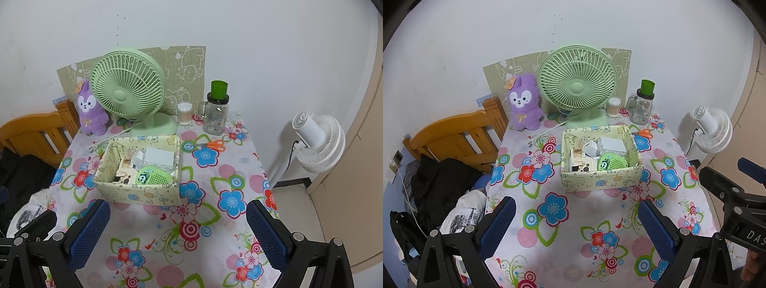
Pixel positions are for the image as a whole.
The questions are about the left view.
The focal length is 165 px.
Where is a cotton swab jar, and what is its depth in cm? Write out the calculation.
Location: (184, 112)
Edge pixels: (184, 102), (184, 124)
Size in the image = 124 - 102 = 22 px
Physical size ≈ 8.4 cm
Depth = focal length * physical size / size in the image = 165 * 8.4 / 22 = 63.0 cm
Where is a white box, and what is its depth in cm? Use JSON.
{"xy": [159, 157], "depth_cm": 42.5}
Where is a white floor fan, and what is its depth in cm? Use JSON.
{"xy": [317, 139], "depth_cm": 51.2}
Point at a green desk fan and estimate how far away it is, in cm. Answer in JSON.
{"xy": [128, 91], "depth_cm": 36.7}
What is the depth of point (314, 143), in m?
0.53
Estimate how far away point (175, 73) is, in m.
0.55
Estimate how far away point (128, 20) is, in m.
0.39
